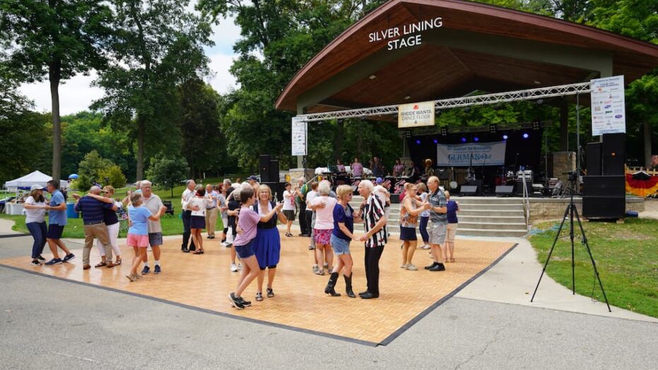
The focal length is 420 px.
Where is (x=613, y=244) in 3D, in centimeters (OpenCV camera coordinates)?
(669, 141, 954)

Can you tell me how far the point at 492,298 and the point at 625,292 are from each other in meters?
1.95

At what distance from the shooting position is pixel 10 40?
24.3 metres

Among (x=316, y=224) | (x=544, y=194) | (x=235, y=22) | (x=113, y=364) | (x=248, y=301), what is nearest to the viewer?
(x=113, y=364)

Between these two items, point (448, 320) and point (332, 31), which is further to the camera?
point (332, 31)

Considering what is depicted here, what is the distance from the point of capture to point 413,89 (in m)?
19.3

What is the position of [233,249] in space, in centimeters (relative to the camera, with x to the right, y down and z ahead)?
(-195, 131, 855)

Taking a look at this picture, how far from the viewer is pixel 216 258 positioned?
9730 mm

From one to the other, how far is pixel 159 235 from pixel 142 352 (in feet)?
14.0

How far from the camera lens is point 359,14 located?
32325 millimetres

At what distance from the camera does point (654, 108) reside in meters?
20.8

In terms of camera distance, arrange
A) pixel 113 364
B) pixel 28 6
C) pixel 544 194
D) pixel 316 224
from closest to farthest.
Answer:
pixel 113 364 < pixel 316 224 < pixel 544 194 < pixel 28 6

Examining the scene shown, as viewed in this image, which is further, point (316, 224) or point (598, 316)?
point (316, 224)

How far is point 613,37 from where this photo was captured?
39.1 feet

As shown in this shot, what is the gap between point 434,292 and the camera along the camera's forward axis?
6363 millimetres

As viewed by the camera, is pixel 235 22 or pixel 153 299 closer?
pixel 153 299

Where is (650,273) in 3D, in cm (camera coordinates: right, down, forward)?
(563, 154, 708)

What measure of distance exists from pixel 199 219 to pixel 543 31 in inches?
445

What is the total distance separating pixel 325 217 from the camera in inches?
283

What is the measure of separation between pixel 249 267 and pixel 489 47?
12.0 metres

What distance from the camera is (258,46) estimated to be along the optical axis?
29.7 meters

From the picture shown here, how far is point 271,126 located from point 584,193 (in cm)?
1933

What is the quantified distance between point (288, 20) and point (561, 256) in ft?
83.4
